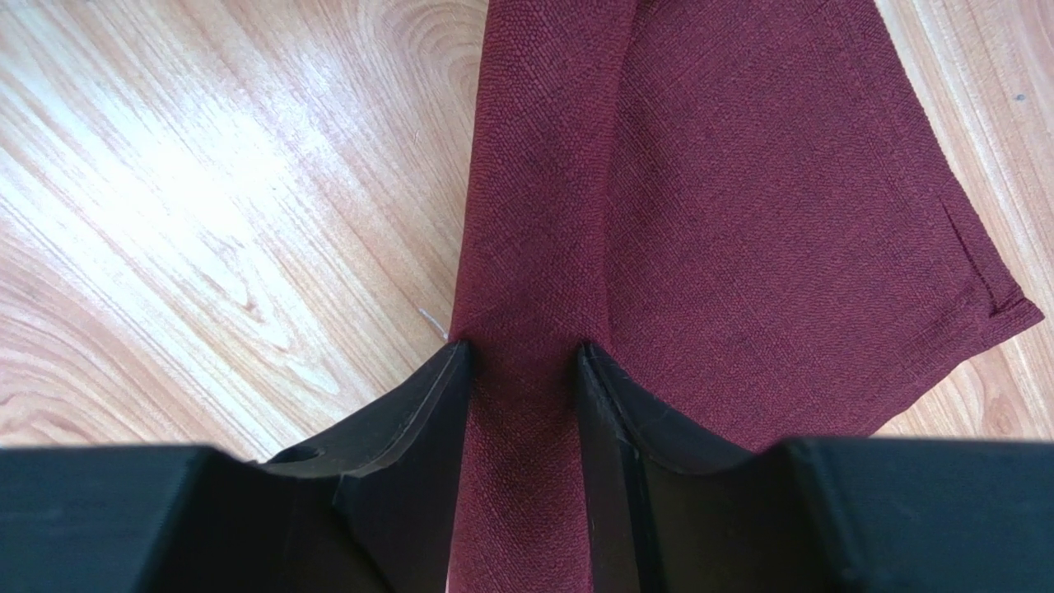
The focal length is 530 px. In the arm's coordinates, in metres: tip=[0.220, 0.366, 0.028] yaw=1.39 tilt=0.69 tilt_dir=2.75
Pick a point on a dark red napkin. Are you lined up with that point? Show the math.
Dark red napkin: at (722, 225)
Going straight down, the gripper lands at: (517, 355)
Offset right in the picture ~ 0.066 m
Offset up in the picture ~ 0.033 m
Picture right, in the arm's axes = (cos(yaw), sin(yaw)) = (cos(1.39), sin(1.39)) = (0.180, 0.984)
Picture up, in the arm's axes = (-sin(yaw), cos(yaw)) = (-0.984, 0.180)
Move = offset right * picture right + offset up * picture up = 0.066 * (0.180, 0.984) + 0.033 * (-0.984, 0.180) = (-0.021, 0.071) m
Target = tip + move = (0.220, 0.366) + (-0.021, 0.071) = (0.199, 0.437) m
Length of the move = sqrt((-0.021)**2 + 0.071**2) = 0.074 m
Lined up (within 0.02 m)? 0.074 >= 0.02, so no
